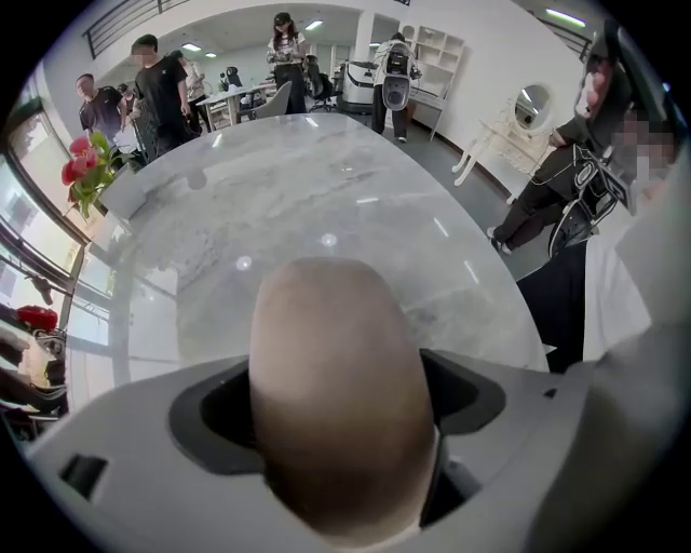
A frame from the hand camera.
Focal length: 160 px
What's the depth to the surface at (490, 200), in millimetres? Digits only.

1430

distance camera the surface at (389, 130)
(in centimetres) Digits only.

199.4

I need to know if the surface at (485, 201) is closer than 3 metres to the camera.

yes

